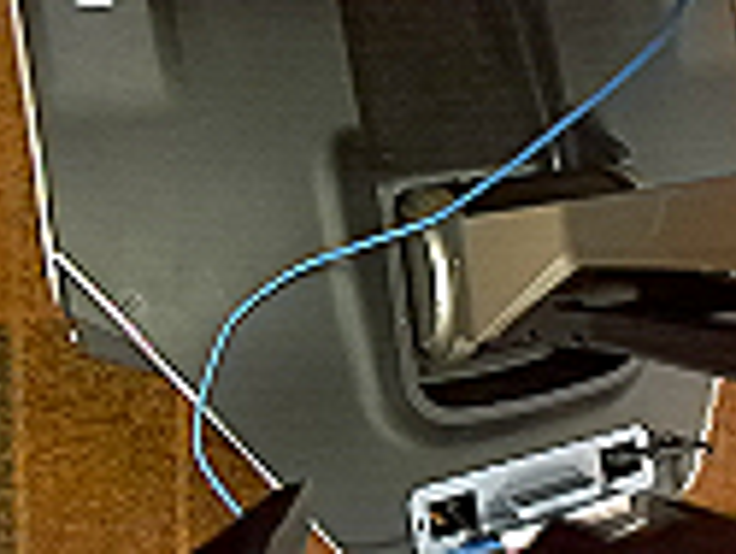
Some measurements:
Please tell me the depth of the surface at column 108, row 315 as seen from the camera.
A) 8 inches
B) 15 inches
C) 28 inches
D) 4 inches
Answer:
B
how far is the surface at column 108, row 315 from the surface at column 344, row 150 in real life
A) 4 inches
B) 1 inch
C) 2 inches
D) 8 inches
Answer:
D
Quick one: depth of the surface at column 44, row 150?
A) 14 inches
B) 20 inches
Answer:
A
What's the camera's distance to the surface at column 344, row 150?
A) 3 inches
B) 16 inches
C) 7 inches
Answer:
B
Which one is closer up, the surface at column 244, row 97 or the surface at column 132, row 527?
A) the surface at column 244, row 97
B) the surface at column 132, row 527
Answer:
A
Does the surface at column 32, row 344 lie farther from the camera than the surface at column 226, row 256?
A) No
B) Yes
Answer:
B
